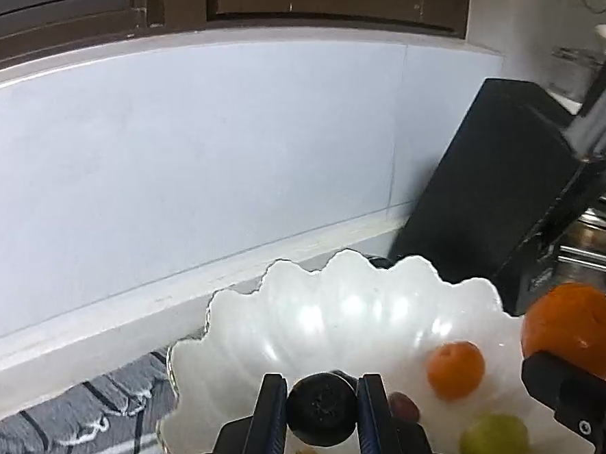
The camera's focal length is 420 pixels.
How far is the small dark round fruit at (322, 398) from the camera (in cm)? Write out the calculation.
Actual span ≈ 2.3 cm
Endpoints: (322, 372), (322, 447)
Span in pixels = 447 − 372 = 75 px
Distance from the camera = focal length × actual span ÷ span in pixels = 420 × 2.3 ÷ 75 = 12.9 cm
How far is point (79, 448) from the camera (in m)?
0.262
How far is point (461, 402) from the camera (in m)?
0.311
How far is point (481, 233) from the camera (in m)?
0.344
